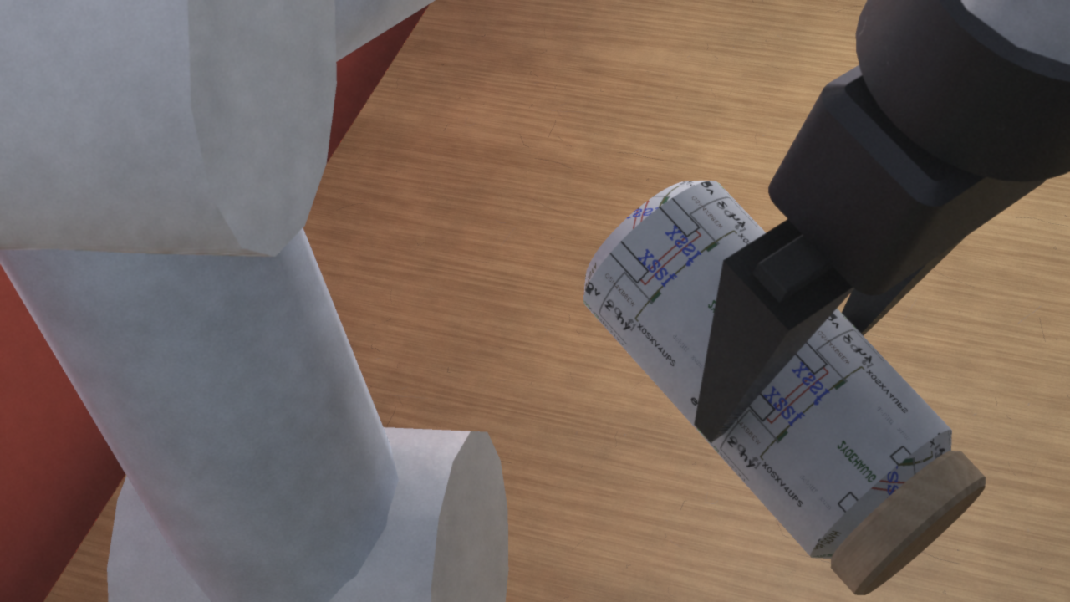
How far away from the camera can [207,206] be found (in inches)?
19.76

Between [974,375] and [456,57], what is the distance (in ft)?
1.251

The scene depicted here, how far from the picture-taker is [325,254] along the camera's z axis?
3.669 feet

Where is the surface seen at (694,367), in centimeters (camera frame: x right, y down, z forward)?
(5.1, 2.1, 66.7)

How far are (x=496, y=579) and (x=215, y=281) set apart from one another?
0.803ft

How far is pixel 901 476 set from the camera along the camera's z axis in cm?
64.5

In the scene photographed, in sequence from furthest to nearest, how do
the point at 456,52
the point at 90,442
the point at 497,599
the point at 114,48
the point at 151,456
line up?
1. the point at 456,52
2. the point at 90,442
3. the point at 497,599
4. the point at 151,456
5. the point at 114,48

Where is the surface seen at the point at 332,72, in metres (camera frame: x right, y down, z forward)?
(-0.056, -0.063, 0.581)

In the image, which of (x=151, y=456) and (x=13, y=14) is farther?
(x=151, y=456)

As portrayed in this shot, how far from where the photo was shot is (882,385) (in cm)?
65.8

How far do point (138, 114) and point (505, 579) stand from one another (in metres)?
0.349

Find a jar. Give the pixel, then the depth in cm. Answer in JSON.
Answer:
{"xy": [812, 420], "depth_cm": 65.0}

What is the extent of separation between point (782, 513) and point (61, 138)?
0.275m

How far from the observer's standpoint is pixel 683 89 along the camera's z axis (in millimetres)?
1167

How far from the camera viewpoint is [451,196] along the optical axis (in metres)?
1.135

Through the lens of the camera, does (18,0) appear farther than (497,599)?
No

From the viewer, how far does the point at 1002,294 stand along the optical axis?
102.7 cm

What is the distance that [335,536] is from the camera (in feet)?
2.229
